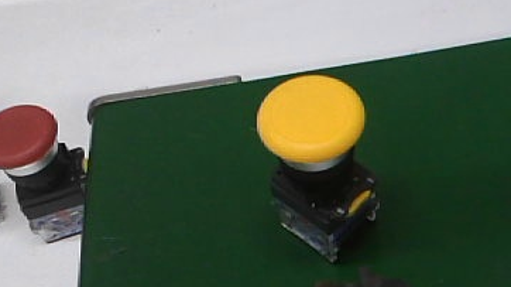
The width across the yellow button seen at x=311, y=120 works out to 0.037 m.
From the viewpoint of this photo, the yellow button seen at x=311, y=120 is 0.236 m away.
A string stretched from the red button seen at x=19, y=136 to the yellow button seen at x=311, y=120 would measure 0.178 m.
